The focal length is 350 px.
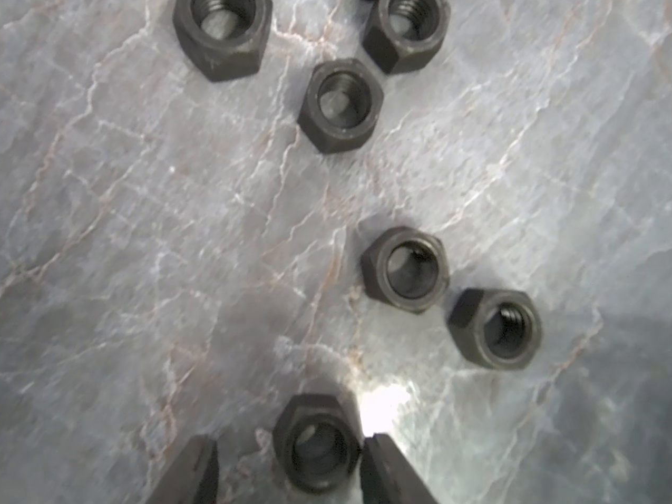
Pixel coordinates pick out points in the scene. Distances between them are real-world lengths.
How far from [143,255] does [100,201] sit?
0.061 ft

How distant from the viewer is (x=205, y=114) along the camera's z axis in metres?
0.10

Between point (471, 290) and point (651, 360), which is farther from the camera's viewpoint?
point (651, 360)

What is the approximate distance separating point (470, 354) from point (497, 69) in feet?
0.28

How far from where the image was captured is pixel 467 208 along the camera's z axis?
0.388 ft

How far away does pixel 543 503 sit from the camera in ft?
0.40

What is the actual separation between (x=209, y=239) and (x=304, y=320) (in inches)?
1.39

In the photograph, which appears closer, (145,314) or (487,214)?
(145,314)

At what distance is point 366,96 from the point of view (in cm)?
10.1

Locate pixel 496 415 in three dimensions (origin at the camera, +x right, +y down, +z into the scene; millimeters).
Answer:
(48, 47, 119)

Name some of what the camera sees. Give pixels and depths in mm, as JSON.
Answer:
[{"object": "worktop", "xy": [47, 213], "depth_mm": 87}]

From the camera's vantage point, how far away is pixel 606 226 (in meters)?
0.13

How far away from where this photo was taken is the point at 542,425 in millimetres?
123

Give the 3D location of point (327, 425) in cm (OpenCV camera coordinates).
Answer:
(-0.3, 4.5, 10.0)

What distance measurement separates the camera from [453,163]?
0.385 ft

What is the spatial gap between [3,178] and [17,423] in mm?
62

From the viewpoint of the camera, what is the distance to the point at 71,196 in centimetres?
8.8
